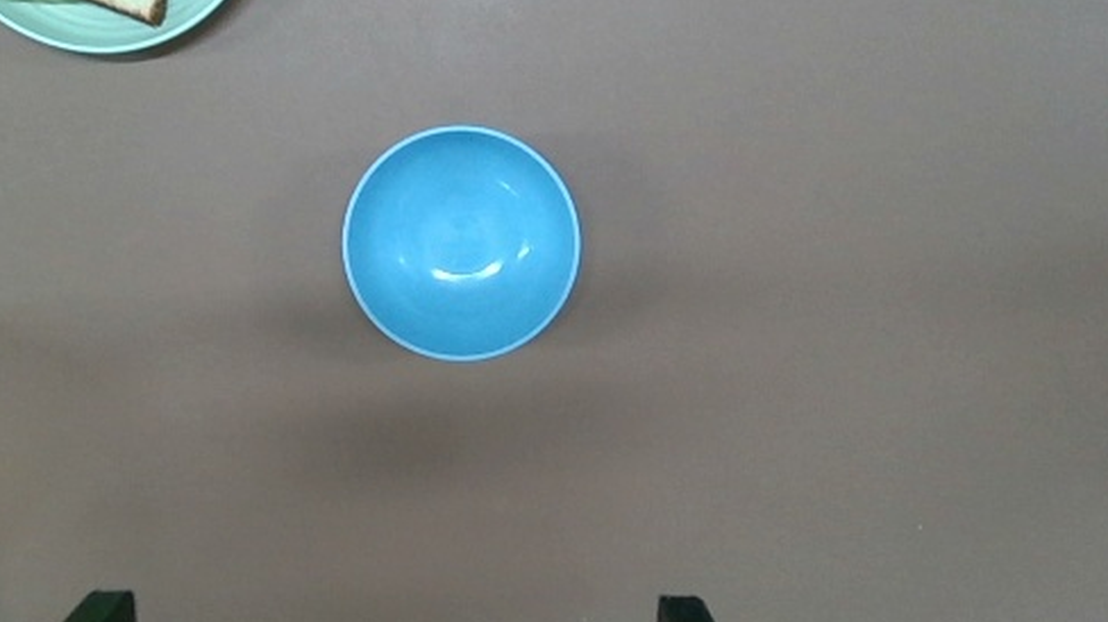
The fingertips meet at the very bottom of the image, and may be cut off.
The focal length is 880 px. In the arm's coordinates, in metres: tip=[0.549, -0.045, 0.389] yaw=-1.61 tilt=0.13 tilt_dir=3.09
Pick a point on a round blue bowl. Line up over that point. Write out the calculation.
Round blue bowl: pixel (462, 228)
Going straight down, the gripper lands at: (440, 249)
Gap right in the image ≈ 0.014 m
Gap up in the image ≈ 0.013 m
Image right, in the arm's axes = (cos(yaw), sin(yaw)) = (cos(-1.61), sin(-1.61)) = (-0.039, -0.999)
Image up, in the arm's axes = (-sin(yaw), cos(yaw)) = (0.999, -0.039)
Move = gap right × image right + gap up × image up = 0.014 × (-0.039, -0.999) + 0.013 × (0.999, -0.039) = (0.012, -0.014) m
New position = tip + move = (0.549, -0.045) + (0.012, -0.014) = (0.561, -0.059) m
Length of the move = √(0.012² + (-0.014)²) = 0.018 m
Lined up before the move (within 0.02 m)? 0.018 < 0.02, so yes
